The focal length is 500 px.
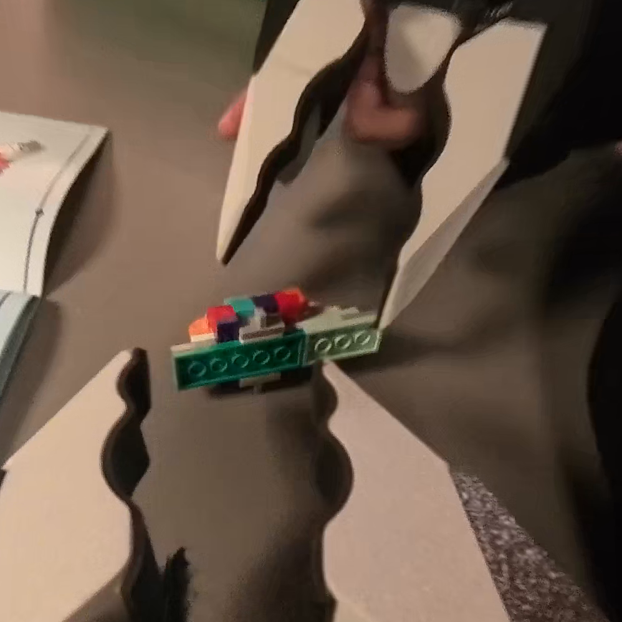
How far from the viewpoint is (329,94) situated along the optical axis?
0.699 feet

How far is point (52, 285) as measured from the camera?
20.4 cm

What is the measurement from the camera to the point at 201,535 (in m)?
0.152

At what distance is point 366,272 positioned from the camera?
0.255 metres

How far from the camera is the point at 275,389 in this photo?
0.198 metres

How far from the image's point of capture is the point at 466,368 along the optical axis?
0.755 ft

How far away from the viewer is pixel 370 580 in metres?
0.068

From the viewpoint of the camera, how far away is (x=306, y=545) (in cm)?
15.9

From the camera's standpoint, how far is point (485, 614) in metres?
0.066
